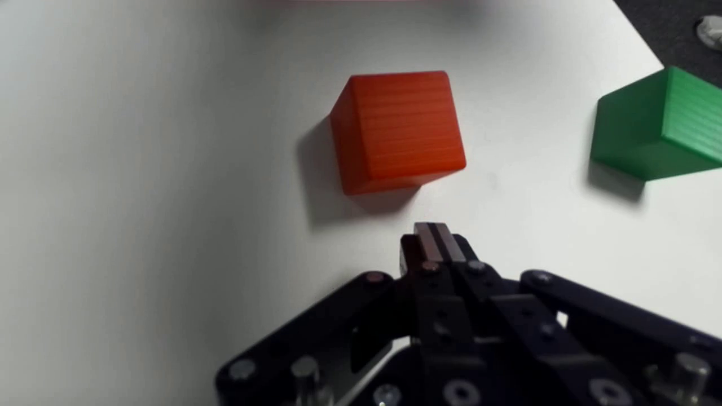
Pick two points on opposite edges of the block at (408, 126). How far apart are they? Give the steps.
Physical size ≈ 6.4 cm
Edge pixels: (334, 140), (456, 118)
Size in pixels = √((456 − 334)² + (140 − 118)²) = 124 px
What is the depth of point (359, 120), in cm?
17.5
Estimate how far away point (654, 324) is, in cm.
9.8
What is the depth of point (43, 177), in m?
0.18
